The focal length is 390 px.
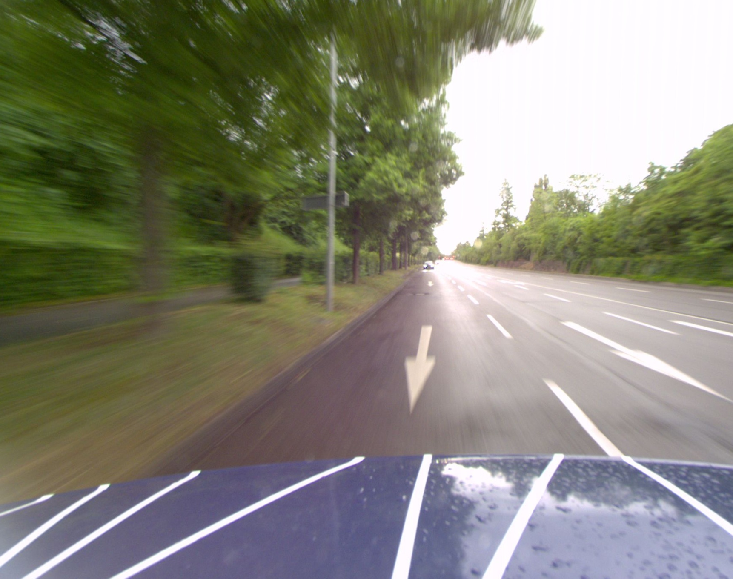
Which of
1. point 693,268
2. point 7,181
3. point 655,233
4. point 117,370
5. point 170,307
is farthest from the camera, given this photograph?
point 655,233

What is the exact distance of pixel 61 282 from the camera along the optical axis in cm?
888

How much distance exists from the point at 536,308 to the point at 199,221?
14722mm

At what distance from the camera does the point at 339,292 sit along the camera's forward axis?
13735 mm

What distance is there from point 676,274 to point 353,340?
19.6 metres

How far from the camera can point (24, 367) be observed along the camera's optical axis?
4.55 meters

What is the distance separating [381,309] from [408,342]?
5.57 metres

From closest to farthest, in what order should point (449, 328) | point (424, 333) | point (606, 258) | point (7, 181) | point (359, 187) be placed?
point (424, 333) < point (449, 328) < point (7, 181) < point (359, 187) < point (606, 258)

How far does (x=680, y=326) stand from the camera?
7926 mm

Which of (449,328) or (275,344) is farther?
(449,328)

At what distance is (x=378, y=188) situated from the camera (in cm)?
1315

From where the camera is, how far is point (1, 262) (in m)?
7.76

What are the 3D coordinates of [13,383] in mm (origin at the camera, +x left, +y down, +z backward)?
(3083, 812, -4130)

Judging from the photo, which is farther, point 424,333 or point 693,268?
point 693,268

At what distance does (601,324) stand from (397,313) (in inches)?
228

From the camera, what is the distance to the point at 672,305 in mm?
11762

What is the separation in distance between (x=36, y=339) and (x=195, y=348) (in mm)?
2136

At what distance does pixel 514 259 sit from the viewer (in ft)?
175

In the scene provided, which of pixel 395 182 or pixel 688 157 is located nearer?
pixel 395 182

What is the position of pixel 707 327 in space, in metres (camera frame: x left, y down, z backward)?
(-7.73, 0.89, -7.70)

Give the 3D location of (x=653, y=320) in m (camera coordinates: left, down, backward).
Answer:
(-7.35, 0.82, -8.88)

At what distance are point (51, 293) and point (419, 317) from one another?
8029mm

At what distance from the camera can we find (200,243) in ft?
59.8
